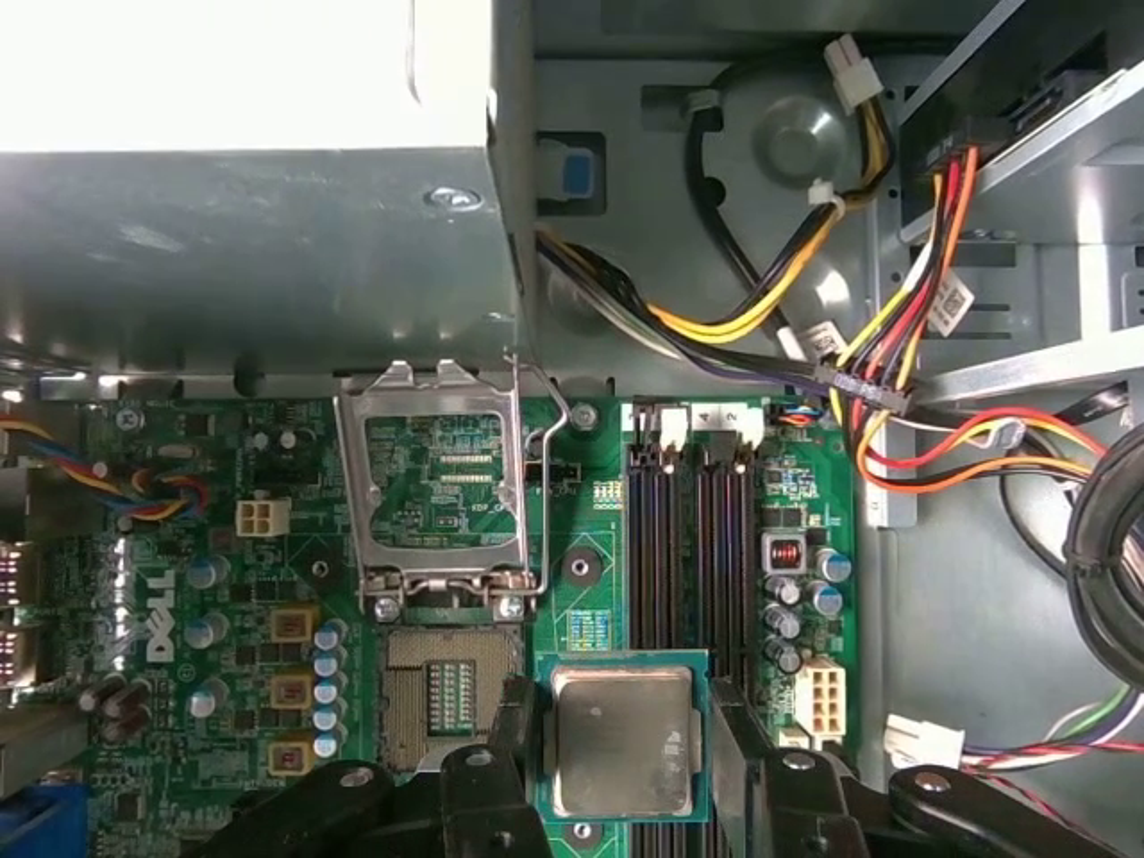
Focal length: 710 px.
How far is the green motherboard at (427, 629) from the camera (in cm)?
20.4
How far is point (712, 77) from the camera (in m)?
0.22
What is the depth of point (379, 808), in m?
0.10
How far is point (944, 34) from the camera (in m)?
0.20
